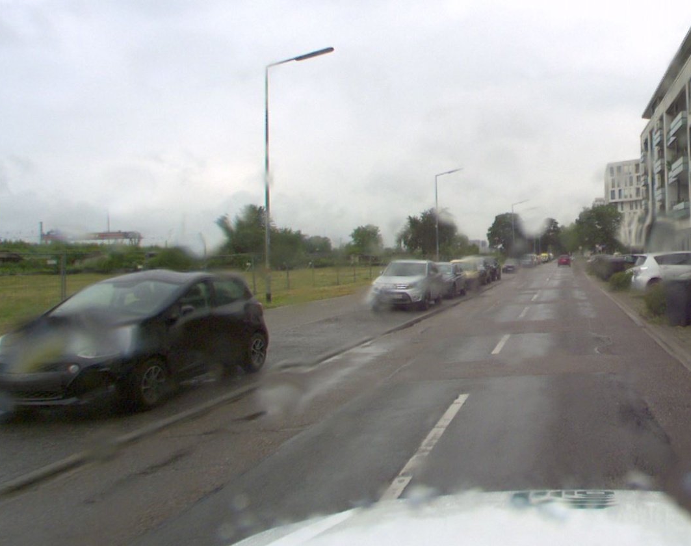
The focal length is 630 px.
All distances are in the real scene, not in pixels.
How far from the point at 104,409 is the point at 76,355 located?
63cm

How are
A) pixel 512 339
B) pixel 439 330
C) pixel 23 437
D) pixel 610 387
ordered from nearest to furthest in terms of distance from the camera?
pixel 610 387 < pixel 23 437 < pixel 512 339 < pixel 439 330

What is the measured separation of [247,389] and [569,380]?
4271 mm

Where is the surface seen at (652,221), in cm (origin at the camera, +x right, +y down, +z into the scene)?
(3351, -553, 6368)

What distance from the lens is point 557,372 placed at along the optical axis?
315 inches

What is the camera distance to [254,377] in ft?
33.1

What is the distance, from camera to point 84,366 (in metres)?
7.79

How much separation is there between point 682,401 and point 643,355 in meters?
3.22

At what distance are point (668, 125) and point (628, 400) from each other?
56039mm

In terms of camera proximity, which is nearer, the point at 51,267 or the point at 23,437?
the point at 23,437

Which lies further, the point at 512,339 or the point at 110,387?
the point at 512,339

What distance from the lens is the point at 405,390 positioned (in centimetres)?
798

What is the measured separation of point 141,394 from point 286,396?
5.20ft

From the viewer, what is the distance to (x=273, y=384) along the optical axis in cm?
971

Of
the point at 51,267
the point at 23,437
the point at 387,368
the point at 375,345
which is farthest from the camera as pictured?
the point at 51,267

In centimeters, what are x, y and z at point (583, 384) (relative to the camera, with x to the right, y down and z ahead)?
(276, 132, 703)

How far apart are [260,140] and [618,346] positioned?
16294 millimetres

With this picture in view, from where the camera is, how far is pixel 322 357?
1198 cm

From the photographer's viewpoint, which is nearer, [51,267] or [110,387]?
[110,387]

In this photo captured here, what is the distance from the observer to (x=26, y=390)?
7734 millimetres

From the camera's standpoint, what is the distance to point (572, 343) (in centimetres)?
1045

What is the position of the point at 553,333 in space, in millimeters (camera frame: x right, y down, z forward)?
(4110, 1238, 12127)

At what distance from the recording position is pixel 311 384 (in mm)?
9269
